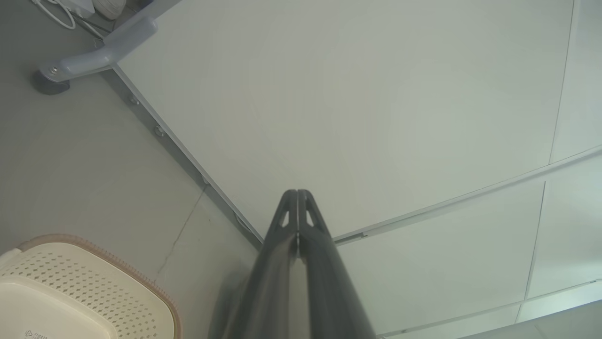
the spot at pixel (91,213) depth from viewpoint: 0.473 metres
the spot at pixel (277,163) depth from viewpoint: 0.777 metres
the spot at pixel (432,108) depth from viewpoint: 0.646 metres
